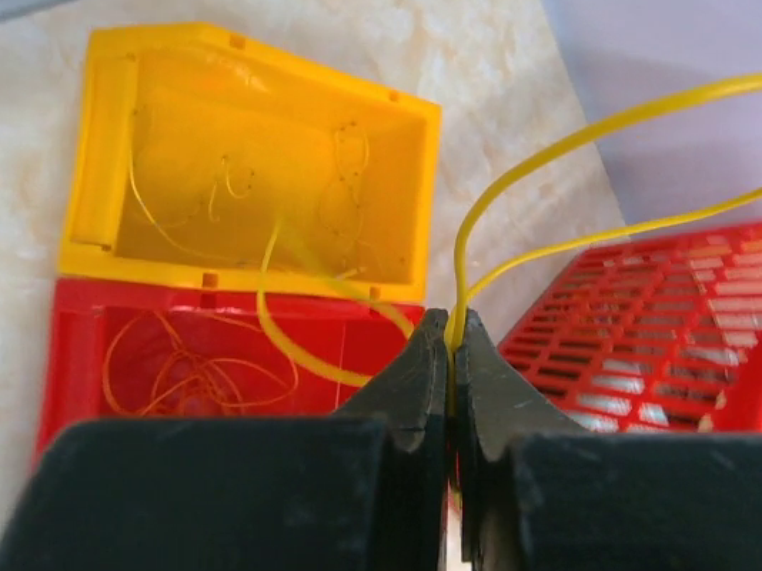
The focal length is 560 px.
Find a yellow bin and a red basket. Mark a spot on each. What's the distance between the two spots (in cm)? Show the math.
Yellow bin: at (219, 136), depth: about 32.9 cm
Red basket: at (751, 327), depth: about 30.2 cm
Difference in the image plane: about 32.1 cm
Depth difference = 32.9 - 30.2 = 2.7 cm
Straight-line distance = sqrt(difference in the image plane^2 + depth difference^2) = sqrt(32.1^2 + 2.7^2) = 32.2 cm
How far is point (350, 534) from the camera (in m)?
0.03
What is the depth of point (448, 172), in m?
0.44
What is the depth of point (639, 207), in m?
0.58
